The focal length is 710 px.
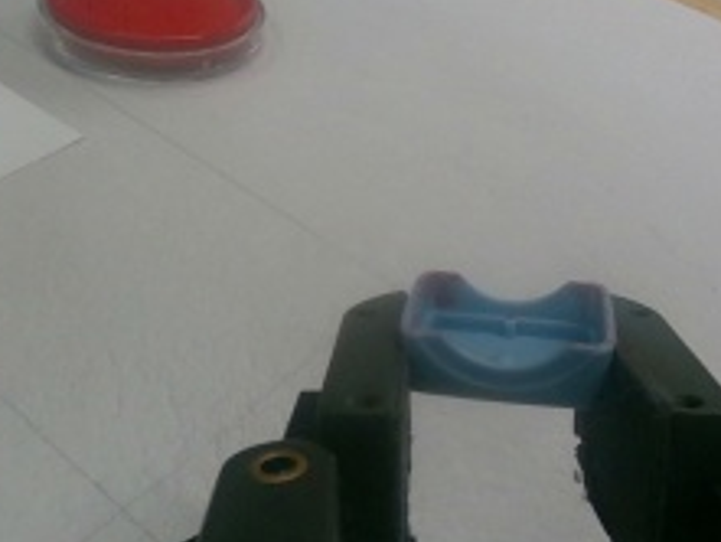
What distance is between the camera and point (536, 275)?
212mm

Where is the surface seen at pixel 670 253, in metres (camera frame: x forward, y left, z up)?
(0.226, -0.103, 0.006)

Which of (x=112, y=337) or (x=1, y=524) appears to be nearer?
(x=1, y=524)

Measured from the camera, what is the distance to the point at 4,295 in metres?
0.185

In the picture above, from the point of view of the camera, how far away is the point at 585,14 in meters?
0.356

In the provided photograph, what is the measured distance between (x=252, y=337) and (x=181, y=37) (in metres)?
0.130

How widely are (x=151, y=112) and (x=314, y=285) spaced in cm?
9.5

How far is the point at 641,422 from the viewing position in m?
0.073

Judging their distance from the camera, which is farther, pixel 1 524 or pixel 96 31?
pixel 96 31

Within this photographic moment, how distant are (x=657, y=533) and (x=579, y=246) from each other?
16.3 centimetres

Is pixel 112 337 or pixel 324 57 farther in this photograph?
pixel 324 57

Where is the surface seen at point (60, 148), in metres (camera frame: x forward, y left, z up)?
(0.230, 0.091, 0.037)

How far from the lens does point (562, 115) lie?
28.2 cm

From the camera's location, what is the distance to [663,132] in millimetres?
282

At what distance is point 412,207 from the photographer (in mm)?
229

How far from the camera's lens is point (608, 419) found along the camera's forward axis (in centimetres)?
8.3

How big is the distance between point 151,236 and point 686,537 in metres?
0.169

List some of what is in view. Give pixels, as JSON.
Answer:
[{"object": "light blue cap", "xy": [504, 341]}]
